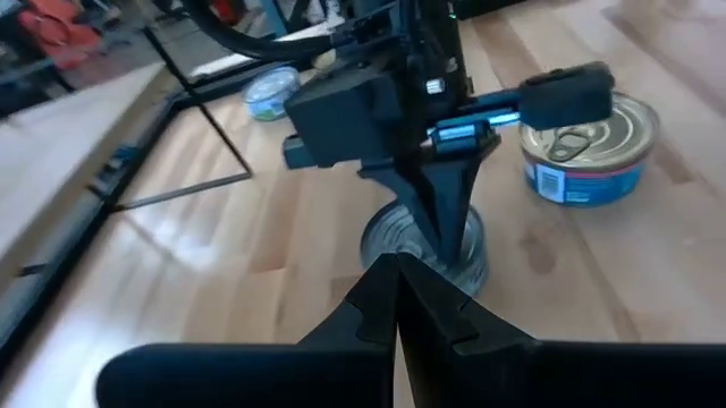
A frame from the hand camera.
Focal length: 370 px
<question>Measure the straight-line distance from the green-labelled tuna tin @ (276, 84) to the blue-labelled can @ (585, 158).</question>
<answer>0.394 meters.</answer>
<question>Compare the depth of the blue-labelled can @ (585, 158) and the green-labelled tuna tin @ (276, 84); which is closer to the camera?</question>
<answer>The blue-labelled can.</answer>
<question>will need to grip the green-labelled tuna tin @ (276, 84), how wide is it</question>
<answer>0.075 meters.</answer>
